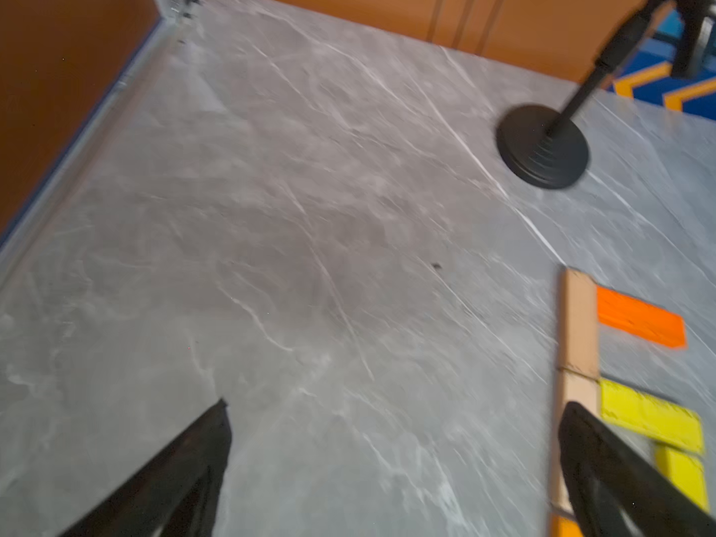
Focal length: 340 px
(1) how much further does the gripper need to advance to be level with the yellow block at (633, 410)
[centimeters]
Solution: 12.0 centimeters
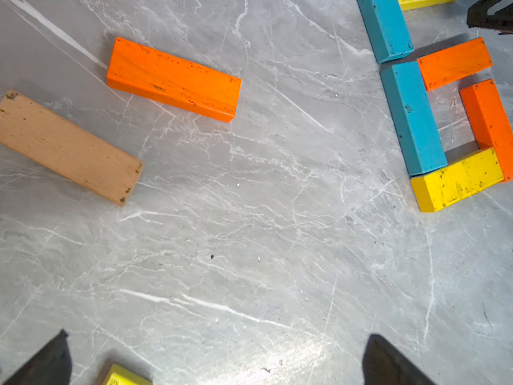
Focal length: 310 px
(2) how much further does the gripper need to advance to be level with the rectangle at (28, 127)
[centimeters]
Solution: 11.4 centimeters
